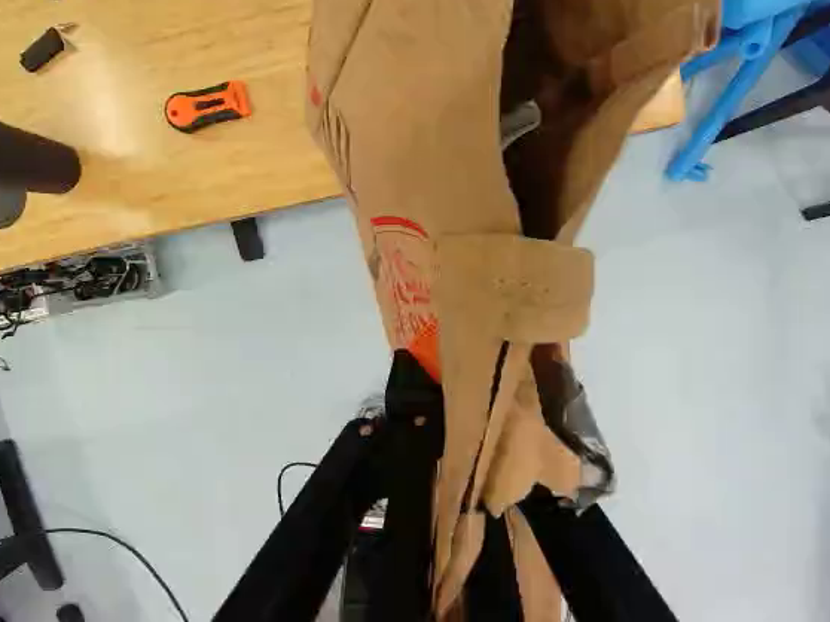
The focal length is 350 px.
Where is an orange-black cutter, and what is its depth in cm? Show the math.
Location: (208, 106)
Endpoints: (165, 117), (248, 98)
Size in the image = √((248 - 165)² + (117 - 98)²) = 85 px
Real size ≈ 10.8 cm
Depth = focal length × real size / size in the image = 350 × 10.8 / 85 = 44.5 cm
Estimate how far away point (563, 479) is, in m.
0.105
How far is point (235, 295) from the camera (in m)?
1.187
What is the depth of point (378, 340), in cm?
119.4
